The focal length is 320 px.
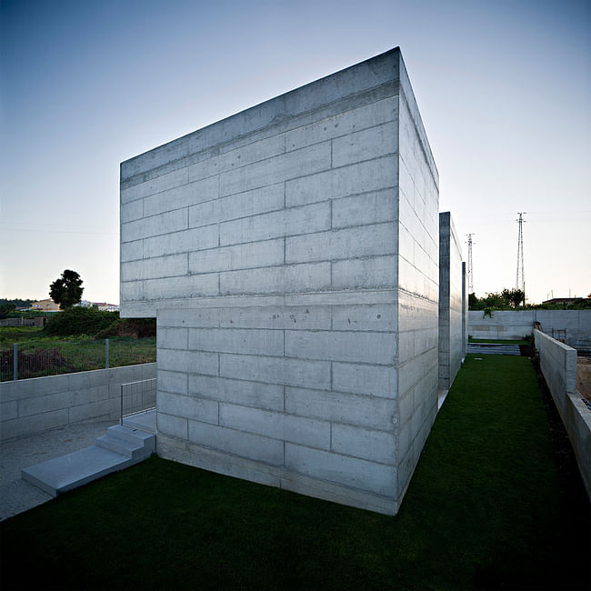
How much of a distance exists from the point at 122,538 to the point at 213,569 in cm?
134

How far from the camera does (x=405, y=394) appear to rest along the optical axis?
178 inches

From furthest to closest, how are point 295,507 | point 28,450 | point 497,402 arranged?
1. point 497,402
2. point 28,450
3. point 295,507

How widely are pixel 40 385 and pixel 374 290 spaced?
855 cm

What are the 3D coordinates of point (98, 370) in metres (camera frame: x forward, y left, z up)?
(8.97, 5.57, -2.12)

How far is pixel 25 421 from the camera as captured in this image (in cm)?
756

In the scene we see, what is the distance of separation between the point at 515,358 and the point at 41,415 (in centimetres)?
2253

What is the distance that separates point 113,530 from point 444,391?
33.1 ft

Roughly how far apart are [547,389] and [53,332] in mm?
28288

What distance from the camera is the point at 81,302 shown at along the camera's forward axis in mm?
50750

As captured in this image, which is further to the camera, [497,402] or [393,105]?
[497,402]

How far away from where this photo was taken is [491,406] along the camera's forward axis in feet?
29.9

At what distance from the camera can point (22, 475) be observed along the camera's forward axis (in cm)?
542

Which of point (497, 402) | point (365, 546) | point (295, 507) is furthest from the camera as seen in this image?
point (497, 402)

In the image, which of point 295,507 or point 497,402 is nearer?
point 295,507

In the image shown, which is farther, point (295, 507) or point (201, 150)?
point (201, 150)

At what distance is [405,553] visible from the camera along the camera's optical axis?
3.47 metres

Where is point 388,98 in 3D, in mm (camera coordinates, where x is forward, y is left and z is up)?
(4172, -1227, 2592)

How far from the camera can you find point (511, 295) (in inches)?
2024

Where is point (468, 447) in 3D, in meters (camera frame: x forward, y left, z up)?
(6.35, -3.47, -3.05)

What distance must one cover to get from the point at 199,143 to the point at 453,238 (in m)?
10.8

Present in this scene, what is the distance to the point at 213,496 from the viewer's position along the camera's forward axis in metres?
4.68

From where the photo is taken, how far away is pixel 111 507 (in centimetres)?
447
